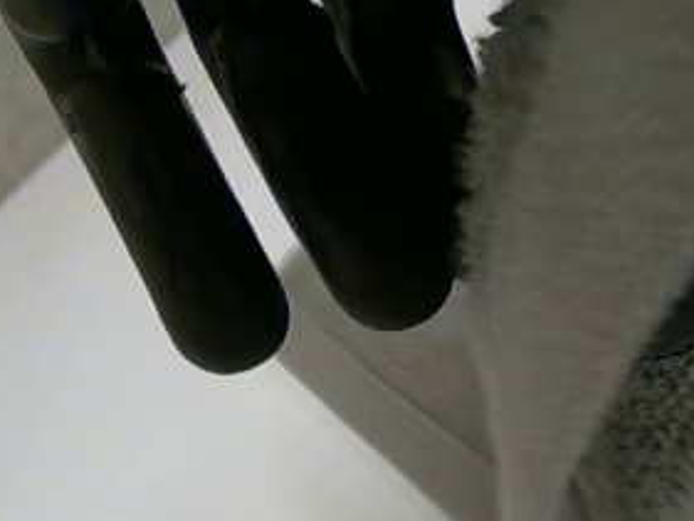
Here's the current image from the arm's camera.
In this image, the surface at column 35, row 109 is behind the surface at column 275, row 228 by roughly 0.291 metres.
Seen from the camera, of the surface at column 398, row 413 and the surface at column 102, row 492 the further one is the surface at column 102, row 492.
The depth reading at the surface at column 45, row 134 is 0.720 metres.
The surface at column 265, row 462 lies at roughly 0.320 metres from the camera.
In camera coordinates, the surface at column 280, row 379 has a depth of 0.348 metres.
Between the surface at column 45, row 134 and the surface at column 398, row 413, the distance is 0.498 metres.
